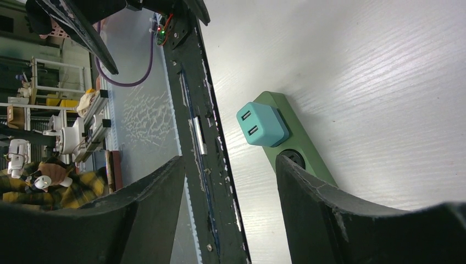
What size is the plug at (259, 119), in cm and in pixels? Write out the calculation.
Actual span ~ 5.3 cm
Edges: (251, 102), (273, 147)
Span in the image = sqrt((273 - 251)**2 + (147 - 102)**2) = 50 px
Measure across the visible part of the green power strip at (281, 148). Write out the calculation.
Actual span ~ 5.1 cm
Edges: (267, 157), (306, 135)
Span in the image = sqrt((306 - 267)**2 + (157 - 135)**2) = 45 px
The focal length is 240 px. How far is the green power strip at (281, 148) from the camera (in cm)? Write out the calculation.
Depth = focal length * actual span / span in the image = 240 * 5.1 / 45 = 27.2 cm
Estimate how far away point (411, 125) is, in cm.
20.4
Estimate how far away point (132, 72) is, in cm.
65.1
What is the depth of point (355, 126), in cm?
23.6
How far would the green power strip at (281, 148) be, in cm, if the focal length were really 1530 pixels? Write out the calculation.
Depth = focal length * actual span / span in the image = 1530 * 5.1 / 45 = 173.4 cm
